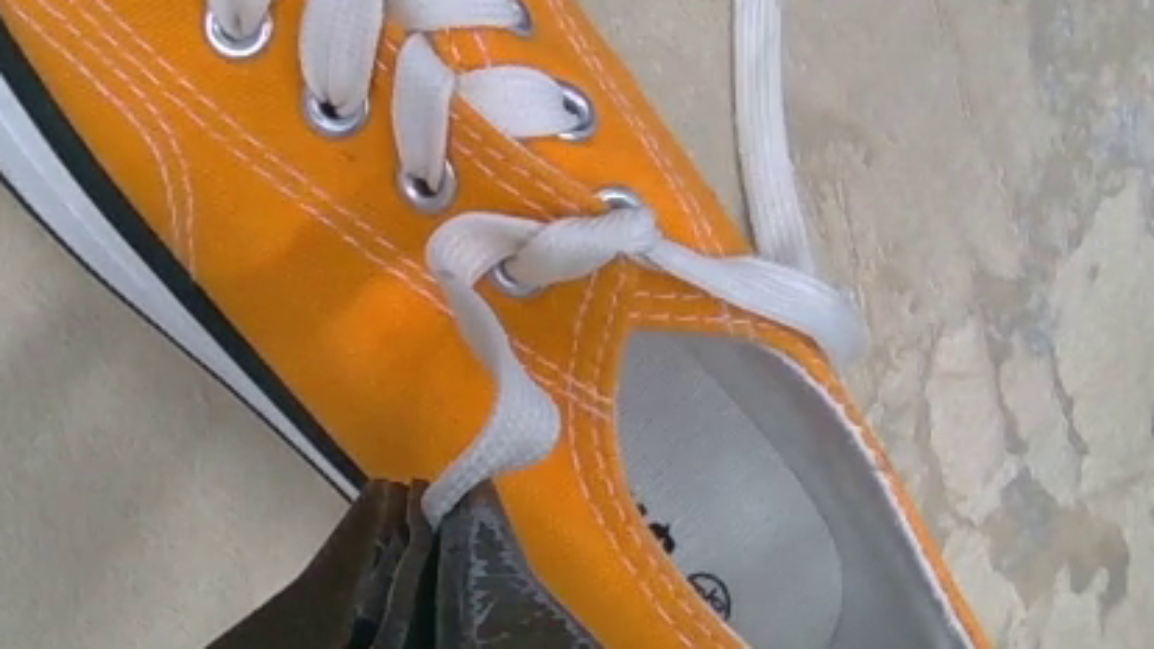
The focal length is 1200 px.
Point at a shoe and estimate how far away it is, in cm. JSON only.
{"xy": [249, 40], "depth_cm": 16.4}
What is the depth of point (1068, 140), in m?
0.29
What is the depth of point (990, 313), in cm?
27.5
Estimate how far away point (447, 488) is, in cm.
13.6
